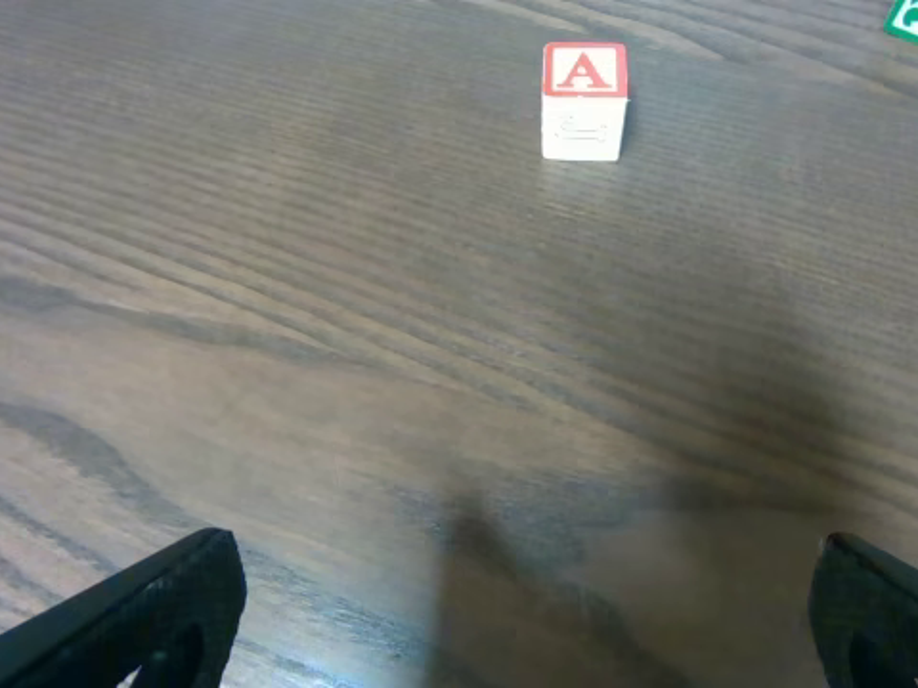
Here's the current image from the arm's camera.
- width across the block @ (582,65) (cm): 2.9
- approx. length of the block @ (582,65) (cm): 4.1
